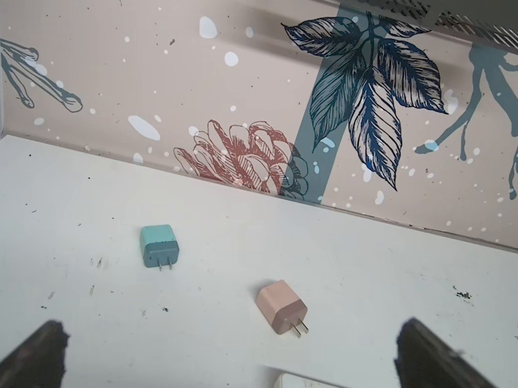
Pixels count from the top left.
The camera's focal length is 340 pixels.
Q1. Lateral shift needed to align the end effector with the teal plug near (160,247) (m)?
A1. Left: 0.081 metres.

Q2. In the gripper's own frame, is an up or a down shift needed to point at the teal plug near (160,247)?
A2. Down.

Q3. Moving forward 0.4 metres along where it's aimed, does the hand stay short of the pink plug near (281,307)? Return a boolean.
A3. False

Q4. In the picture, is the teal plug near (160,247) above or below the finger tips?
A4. Above.

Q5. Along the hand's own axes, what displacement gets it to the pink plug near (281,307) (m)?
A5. Right: 0.063 metres, down: 0.239 metres, forward: 0.202 metres.

